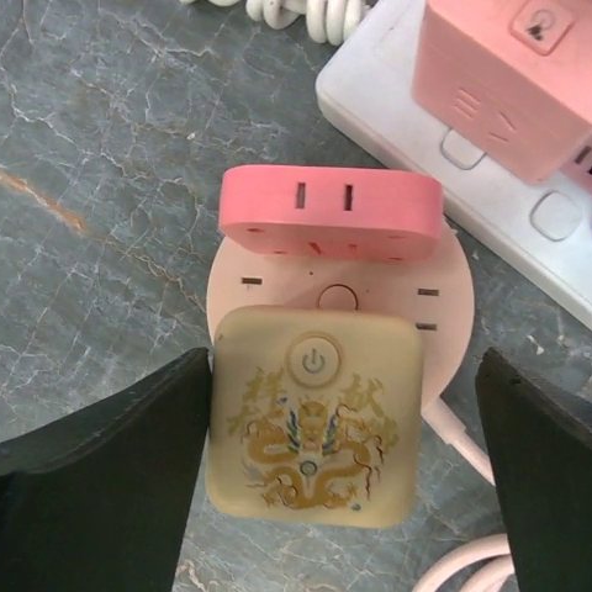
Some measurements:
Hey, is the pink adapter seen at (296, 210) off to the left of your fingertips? Yep.
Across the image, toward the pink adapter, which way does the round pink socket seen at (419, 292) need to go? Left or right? Left.
